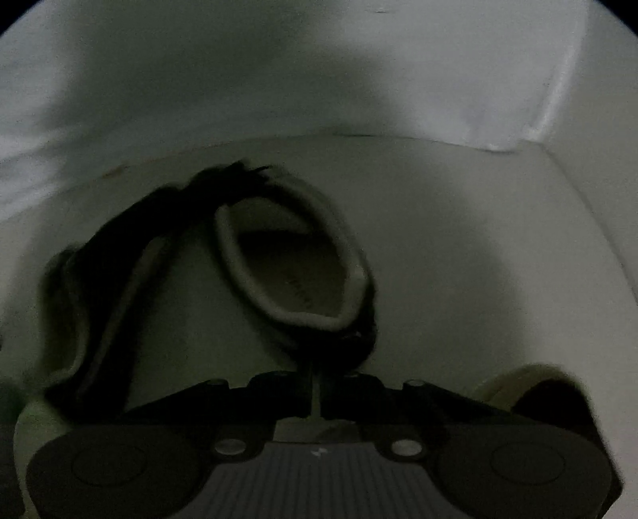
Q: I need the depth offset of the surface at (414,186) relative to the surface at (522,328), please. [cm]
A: 8.4cm
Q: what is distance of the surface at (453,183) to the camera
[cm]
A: 30.2cm
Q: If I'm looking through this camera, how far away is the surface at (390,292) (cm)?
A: 23.9cm
